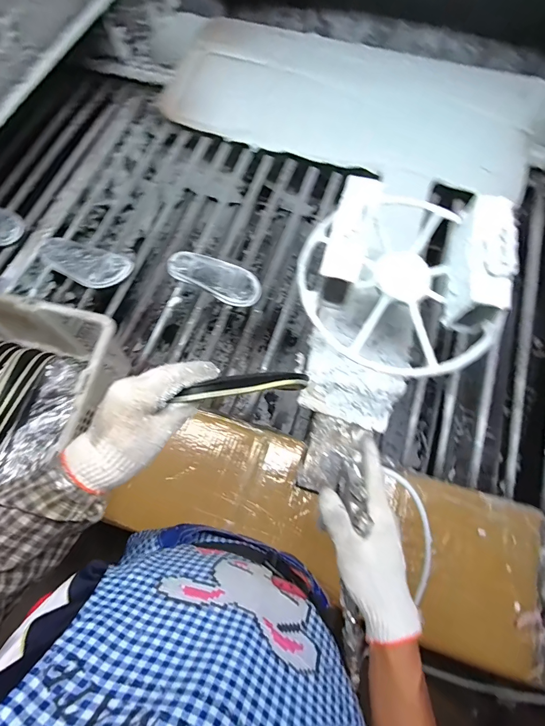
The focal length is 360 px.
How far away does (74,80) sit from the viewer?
3.528ft

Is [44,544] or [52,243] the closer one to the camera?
[44,544]

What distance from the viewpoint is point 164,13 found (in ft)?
3.716

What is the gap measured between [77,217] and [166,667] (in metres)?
1.002

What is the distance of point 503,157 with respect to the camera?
92.1 centimetres

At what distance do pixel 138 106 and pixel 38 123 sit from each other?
29.1cm

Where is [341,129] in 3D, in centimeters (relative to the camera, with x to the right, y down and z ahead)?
(19.9, -67.0, 102.7)

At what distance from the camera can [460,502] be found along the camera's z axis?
0.627 meters

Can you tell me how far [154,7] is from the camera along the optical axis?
1.096 metres

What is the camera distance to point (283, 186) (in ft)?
3.145

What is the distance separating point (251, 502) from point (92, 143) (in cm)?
106.5

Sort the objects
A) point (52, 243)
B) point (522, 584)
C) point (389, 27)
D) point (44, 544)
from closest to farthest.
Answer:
point (44, 544)
point (522, 584)
point (52, 243)
point (389, 27)

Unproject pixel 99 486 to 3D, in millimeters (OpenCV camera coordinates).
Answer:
(-164, 117, 338)

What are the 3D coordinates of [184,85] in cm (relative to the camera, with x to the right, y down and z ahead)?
(-26.1, -82.5, 106.1)

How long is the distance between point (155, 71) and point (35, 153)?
421mm

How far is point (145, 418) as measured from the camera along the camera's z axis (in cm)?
34.6

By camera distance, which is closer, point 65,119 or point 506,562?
point 506,562

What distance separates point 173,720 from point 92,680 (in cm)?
5.5

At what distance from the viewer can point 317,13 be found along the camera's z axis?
1.323m

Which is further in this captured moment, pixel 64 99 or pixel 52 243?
pixel 64 99

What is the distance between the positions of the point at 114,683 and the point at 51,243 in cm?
92.5

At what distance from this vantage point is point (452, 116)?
983mm

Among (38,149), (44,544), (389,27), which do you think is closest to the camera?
(44,544)
